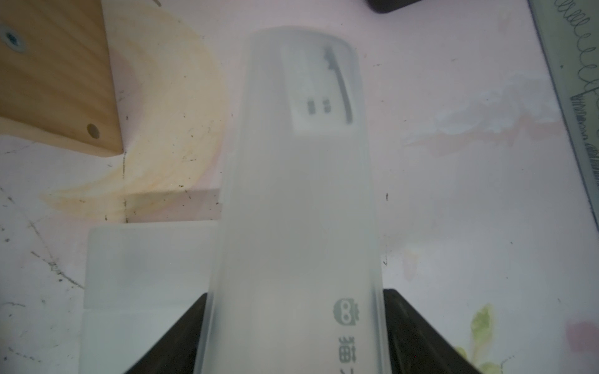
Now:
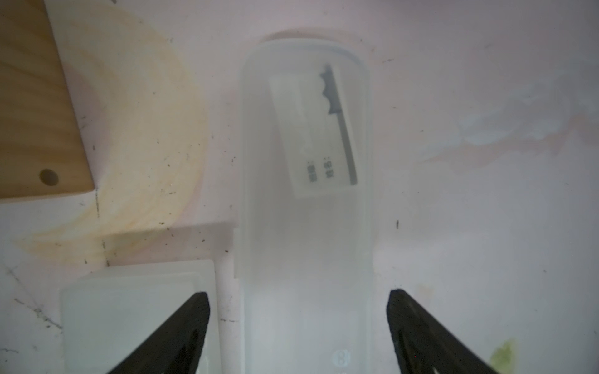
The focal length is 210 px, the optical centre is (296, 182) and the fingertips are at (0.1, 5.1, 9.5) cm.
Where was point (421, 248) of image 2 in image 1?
[407, 219]
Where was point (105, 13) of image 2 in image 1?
[150, 13]
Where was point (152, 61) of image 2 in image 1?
[186, 52]
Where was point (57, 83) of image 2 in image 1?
[103, 61]
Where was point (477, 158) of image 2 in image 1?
[449, 145]
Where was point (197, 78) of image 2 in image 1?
[222, 66]
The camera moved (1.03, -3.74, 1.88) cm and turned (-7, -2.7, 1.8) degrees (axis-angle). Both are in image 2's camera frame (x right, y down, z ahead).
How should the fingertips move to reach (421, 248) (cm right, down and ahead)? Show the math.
Match in image 1: (407, 219)
Lens distortion: small
Corrected for the turn = (407, 219) rotated by (7, 2.7, -1.8) degrees = (419, 190)
Shift in y = 190 − 248 = -58 px
Pixels from centre = 190 − 182 = 8 px
Depth = (focal length × move down − pixels from centre × move ahead) / shift = (210 × (-3.74) − 8 × 1.88) / (-58) = (-785.4 − 15.04) / (-58) = -800.44 / (-58) = 13.8 cm
Right of the camera ≈ 8.3 cm
Down from the camera ≈ 4.1 cm
Offset = (right, down, depth) − fingertips = (8.3, 4.1, 13.8) − (0.1, 5.1, 9.5) = (8.2, -1.0, 4.3) cm
Would the fingertips close on that exact spot? no
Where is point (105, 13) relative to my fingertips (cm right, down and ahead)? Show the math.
Match in image 1: (150, 13)
Lens distortion: small
Corrected for the turn = (150, 13) rotated by (7, 2.7, -1.8) degrees = (143, -22)
Shift in x = 143 − 105 = 38 px
Pixels from centre = 143 − 296 = -153 px
Depth = (focal length × move right − pixels from centre × move ahead) / shift = (210 × 1.03 − (-153) × 1.88) / 38 = (216.3 − (-287.64)) / 38 = 503.94 / 38 = 13.3 cm
Right of the camera ≈ -12.2 cm
Down from the camera ≈ -10.0 cm
Offset = (right, down, depth) − fingertips = (-12.2, -10.0, 13.3) − (0.1, 5.1, 9.5) = (-12.3, -15.1, 3.8) cm
Would the fingertips close on that exact spot? no
